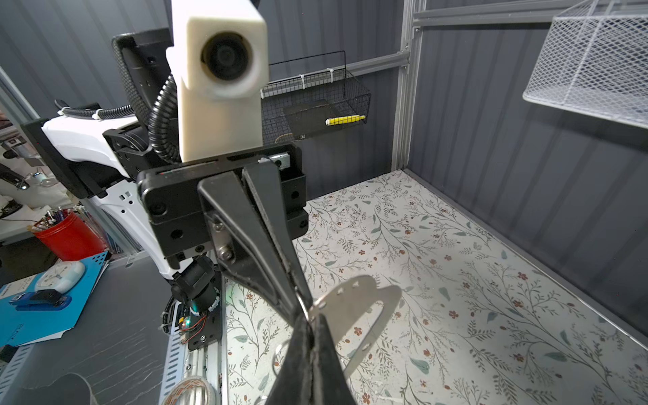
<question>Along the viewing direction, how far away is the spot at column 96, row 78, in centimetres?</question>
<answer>Around 50.5 cm</answer>
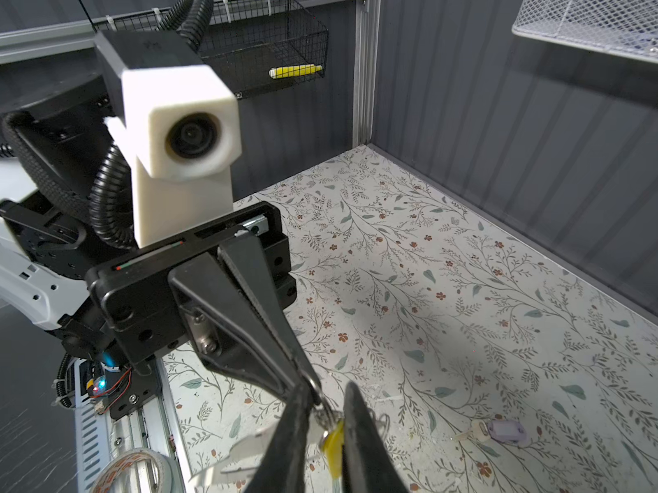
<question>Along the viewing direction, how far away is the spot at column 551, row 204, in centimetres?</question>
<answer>Around 56.2 cm</answer>
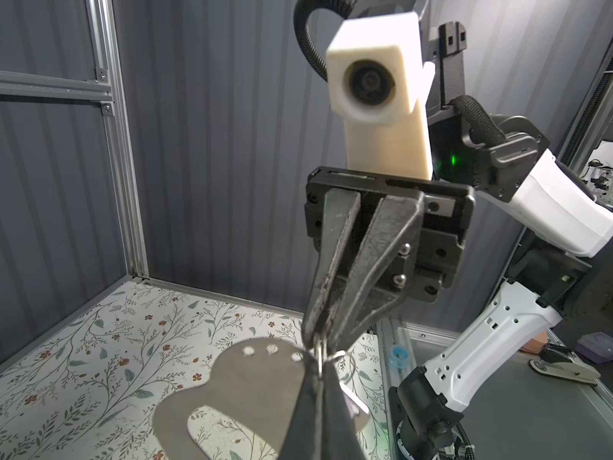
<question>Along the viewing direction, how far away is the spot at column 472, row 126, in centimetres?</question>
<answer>Around 20.5 cm</answer>
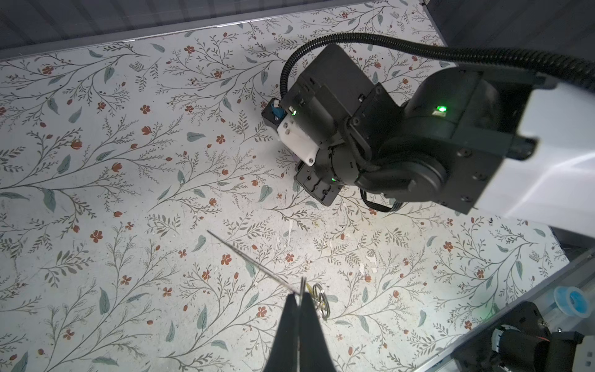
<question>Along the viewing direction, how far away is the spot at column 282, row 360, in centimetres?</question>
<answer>Around 6.1 cm</answer>
